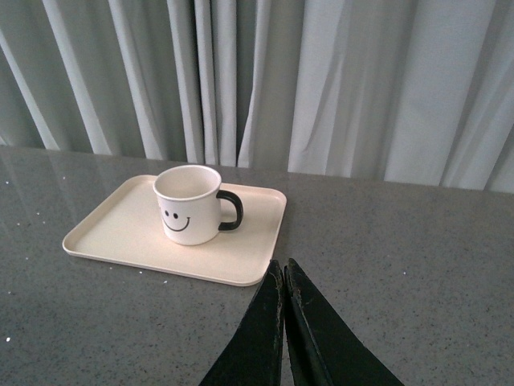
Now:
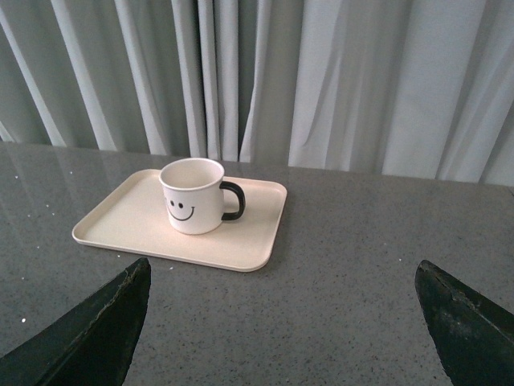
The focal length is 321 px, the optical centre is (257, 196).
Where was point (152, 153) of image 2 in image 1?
[148, 157]
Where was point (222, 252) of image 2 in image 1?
[218, 265]
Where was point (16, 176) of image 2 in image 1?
[7, 181]
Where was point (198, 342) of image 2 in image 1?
[193, 364]
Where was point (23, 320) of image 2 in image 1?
[8, 339]
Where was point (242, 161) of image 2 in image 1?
[240, 166]
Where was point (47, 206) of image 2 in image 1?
[38, 214]
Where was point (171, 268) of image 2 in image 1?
[165, 282]
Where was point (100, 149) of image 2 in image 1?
[95, 153]
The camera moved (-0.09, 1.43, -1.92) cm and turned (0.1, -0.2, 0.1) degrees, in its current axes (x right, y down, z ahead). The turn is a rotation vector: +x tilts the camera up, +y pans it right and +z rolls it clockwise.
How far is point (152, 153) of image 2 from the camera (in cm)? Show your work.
In image 1: (148, 157)
Lens distortion: small
Without the rotation = (148, 157) rotated by (-0.1, 0.2, -0.1) degrees = (149, 158)
Shift in y = 158 - 153 = 5 px, too small to triangulate
Depth ~ 74.1 cm
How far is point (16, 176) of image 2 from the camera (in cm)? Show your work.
In image 1: (7, 181)
Lens distortion: small
Without the rotation = (7, 181) rotated by (-0.1, 0.2, -0.1) degrees = (9, 182)
Shift in x = 9 - 16 = -7 px, too small to triangulate
Depth ~ 65.3 cm
